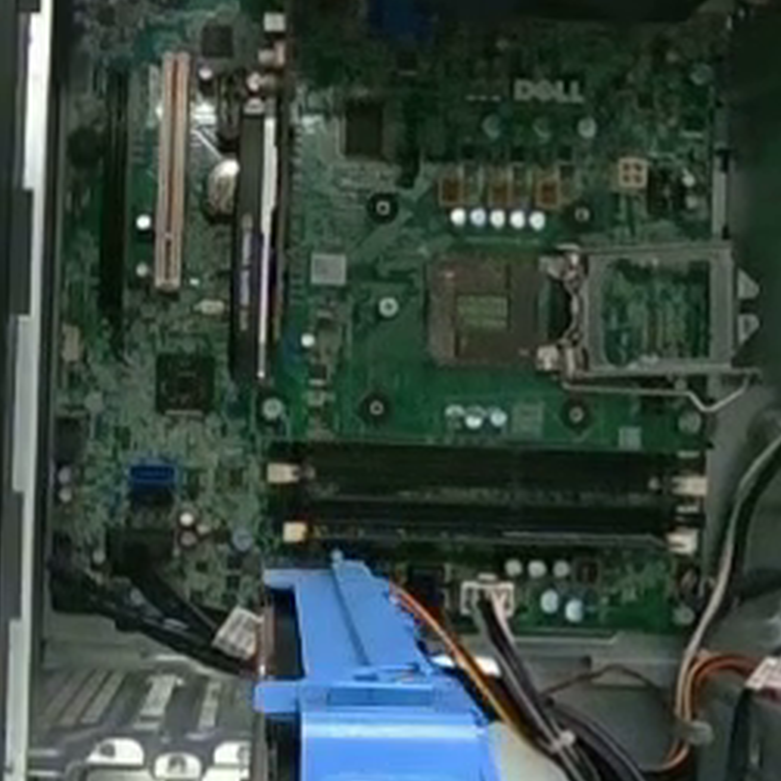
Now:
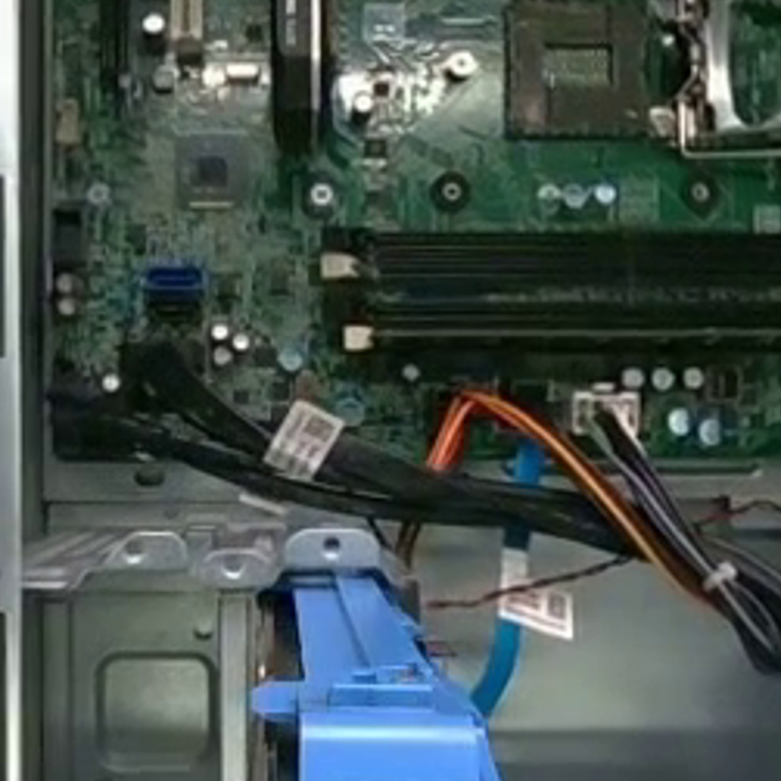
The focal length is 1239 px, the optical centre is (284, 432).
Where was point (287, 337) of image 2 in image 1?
[241, 520]
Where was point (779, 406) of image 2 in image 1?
[633, 588]
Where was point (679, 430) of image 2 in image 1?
[550, 609]
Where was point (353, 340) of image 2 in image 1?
[290, 533]
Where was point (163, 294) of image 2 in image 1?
[141, 487]
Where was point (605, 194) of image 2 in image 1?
[499, 415]
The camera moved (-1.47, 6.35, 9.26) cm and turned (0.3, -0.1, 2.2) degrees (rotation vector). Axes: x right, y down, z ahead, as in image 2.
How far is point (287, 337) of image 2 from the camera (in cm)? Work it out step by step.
In image 1: (241, 520)
Lens distortion: small
Corrected for the turn = (241, 520) rotated by (-0.3, 0.1, -2.2) degrees = (247, 528)
Shift in y = 528 - 337 = 191 px
Pixels from centre = 528 - 432 = 96 px
Depth = (focal length × move down - pixels from centre × move ahead) / shift = (1239 × 6.35 - 96 × 9.26) / 191 = (7867.65 - 888.96) / 191 = 6978.69 / 191 = 36.5 cm
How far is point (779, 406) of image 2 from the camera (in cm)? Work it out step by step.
In image 1: (633, 588)
Lens distortion: small
Corrected for the turn = (633, 588) rotated by (-0.3, 0.1, -2.2) degrees = (641, 581)
Shift in y = 581 - 406 = 175 px
Pixels from centre = 581 - 432 = 149 px
Depth = (focal length × move down - pixels from centre × move ahead) / shift = (1239 × 6.35 - 149 × 9.26) / 175 = (7867.65 - 1379.74) / 175 = 6487.91 / 175 = 37.1 cm
